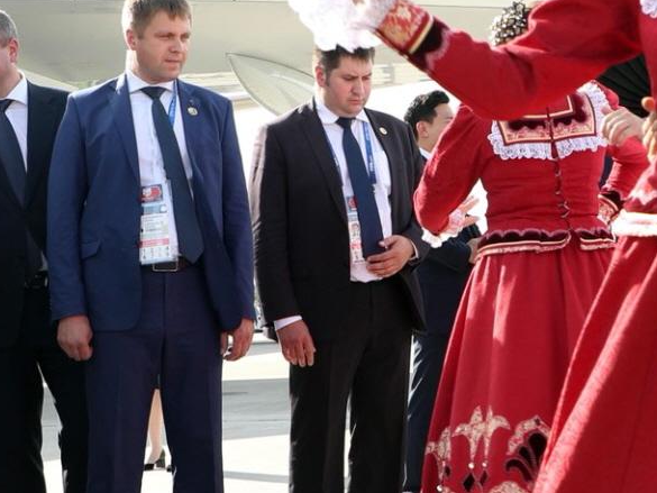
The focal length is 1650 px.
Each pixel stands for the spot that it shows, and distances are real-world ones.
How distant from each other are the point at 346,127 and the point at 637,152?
169 centimetres

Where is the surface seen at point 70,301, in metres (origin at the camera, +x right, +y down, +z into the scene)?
(-0.81, 0.17, 5.33)

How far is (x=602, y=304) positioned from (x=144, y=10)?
113 inches

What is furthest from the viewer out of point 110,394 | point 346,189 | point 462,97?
point 346,189

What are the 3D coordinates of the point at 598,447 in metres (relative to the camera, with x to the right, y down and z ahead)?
(0.45, 0.34, 2.76)

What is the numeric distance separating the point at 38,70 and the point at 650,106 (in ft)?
66.9

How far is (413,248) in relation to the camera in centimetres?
615

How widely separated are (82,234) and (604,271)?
1.70 metres

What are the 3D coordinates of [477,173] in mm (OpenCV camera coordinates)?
(455, -222, 4998)

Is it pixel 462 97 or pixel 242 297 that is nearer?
pixel 462 97

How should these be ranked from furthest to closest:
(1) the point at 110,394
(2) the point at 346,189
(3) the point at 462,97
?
1. (2) the point at 346,189
2. (1) the point at 110,394
3. (3) the point at 462,97

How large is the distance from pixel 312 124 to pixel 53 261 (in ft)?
4.33

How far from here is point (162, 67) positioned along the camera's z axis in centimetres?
543

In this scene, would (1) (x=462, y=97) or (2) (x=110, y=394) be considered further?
(2) (x=110, y=394)

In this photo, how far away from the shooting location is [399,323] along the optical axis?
20.5 feet

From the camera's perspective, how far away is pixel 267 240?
237 inches

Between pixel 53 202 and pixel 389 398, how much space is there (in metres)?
1.55

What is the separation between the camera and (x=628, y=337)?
9.14ft

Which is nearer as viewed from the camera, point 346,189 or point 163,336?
point 163,336

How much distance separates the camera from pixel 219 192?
17.9ft

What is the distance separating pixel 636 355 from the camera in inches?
109

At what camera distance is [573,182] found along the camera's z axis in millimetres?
4816

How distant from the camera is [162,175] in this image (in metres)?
5.37
